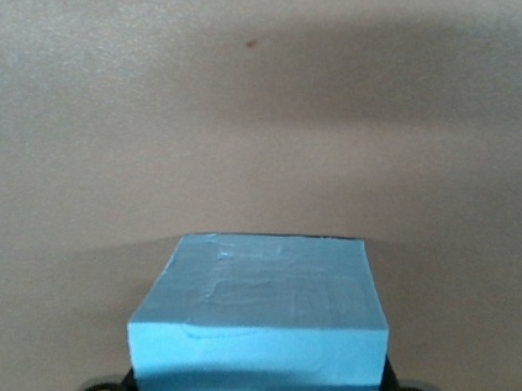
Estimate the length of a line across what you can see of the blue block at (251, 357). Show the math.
Physical span ≈ 6.1 cm
Edges: (131, 357), (384, 357)
Span in pixels = 384 - 131 = 253 px
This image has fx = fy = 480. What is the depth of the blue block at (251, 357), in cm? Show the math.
Depth = focal length * physical span / span in pixels = 480 * 6.1 / 253 = 11.6 cm
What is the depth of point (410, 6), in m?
0.146
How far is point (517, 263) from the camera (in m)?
0.168
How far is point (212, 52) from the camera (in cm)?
14.7
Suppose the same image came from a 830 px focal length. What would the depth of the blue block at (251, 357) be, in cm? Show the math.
Depth = focal length * physical span / span in pixels = 830 * 6.1 / 253 = 20.0 cm
